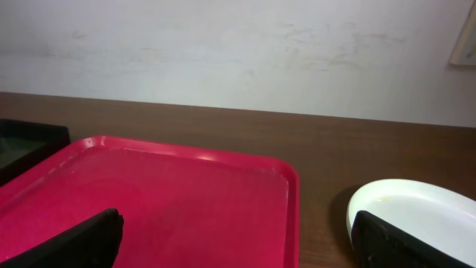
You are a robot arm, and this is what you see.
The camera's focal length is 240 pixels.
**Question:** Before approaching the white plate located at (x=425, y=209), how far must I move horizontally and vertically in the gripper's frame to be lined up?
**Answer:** right 0.253 m; down 0.155 m

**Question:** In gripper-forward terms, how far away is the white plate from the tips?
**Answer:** 0.179 m

